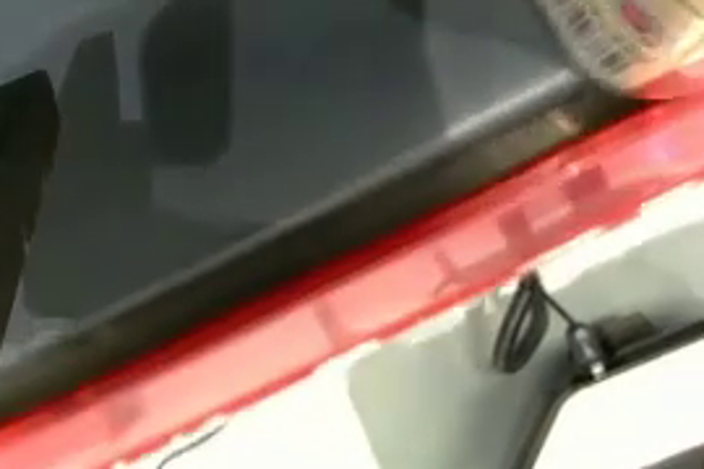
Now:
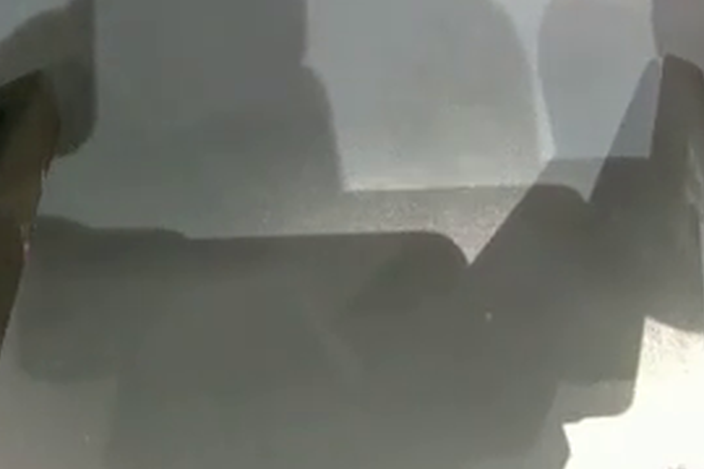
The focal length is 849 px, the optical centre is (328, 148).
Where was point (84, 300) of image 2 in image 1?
out of view
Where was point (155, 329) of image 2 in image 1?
[43, 17]
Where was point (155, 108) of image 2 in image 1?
out of view
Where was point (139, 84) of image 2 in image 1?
out of view
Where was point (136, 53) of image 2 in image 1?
out of view
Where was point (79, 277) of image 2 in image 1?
out of view
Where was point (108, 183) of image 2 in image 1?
out of view
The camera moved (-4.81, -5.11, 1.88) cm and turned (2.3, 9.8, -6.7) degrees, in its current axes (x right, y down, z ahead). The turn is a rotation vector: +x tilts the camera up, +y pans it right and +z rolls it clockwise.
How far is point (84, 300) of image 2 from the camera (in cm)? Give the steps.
Same point in image 1: out of view, so can't triangulate
Depth by eye ≈ 12.2 cm
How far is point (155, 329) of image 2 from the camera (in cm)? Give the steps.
Same point in image 1: (43, 17)
Lens distortion: small
Without the rotation = (43, 17) rotated by (-2.3, -9.8, 6.7) degrees = (-110, 0)
Disparity in y = 0 - 329 = -329 px
Pixels from centre = 0 - 148 = -148 px
Depth = (focal length · move down - pixels from centre · move ahead) / disparity = (849 · (-5.11) - (-148) · 1.88) / (-329) = (-4338.39 - (-278.24)) / (-329) = -4060.15 / (-329) = 12.3 cm
